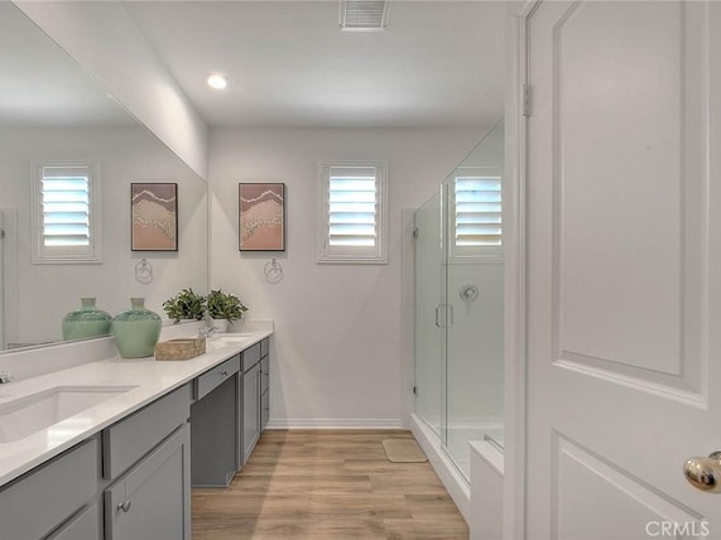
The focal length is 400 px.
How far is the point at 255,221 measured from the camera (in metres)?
3.48

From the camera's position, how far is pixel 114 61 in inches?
78.9

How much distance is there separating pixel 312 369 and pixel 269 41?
247 cm

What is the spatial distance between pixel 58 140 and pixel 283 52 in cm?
138

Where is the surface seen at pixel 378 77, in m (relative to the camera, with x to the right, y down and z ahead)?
(0.12, -1.31, 2.75)

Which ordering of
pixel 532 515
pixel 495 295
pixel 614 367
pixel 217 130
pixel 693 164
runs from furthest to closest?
pixel 217 130 → pixel 495 295 → pixel 532 515 → pixel 614 367 → pixel 693 164

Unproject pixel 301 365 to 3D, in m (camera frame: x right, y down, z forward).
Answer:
(-0.51, 0.82, 3.49)

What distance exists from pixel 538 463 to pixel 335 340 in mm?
2477

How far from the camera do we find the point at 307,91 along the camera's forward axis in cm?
292

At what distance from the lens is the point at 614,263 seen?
34.0 inches

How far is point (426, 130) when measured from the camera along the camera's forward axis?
359cm

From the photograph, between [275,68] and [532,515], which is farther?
[275,68]

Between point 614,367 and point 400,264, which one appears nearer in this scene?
point 614,367

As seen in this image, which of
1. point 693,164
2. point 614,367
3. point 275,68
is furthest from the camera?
point 275,68

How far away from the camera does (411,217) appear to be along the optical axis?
3.56 meters

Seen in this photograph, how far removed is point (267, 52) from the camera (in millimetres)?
2457

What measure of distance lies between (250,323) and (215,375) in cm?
152

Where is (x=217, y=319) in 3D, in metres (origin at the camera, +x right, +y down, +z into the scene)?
(-1.17, 0.41, 3.29)

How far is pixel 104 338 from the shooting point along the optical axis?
1974 mm

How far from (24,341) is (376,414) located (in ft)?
8.69

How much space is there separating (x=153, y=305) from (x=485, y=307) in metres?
1.97

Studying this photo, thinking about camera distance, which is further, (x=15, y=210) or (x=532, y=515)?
(x=15, y=210)

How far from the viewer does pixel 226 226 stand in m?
3.51
